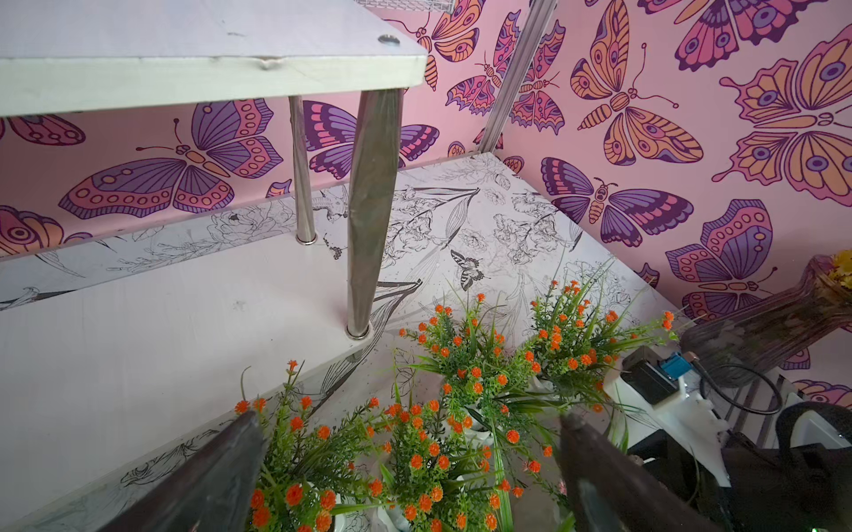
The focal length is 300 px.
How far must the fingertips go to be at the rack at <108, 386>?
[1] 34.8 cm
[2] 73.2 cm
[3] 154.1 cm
1
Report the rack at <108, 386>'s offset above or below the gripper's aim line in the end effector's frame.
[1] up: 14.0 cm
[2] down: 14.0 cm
2
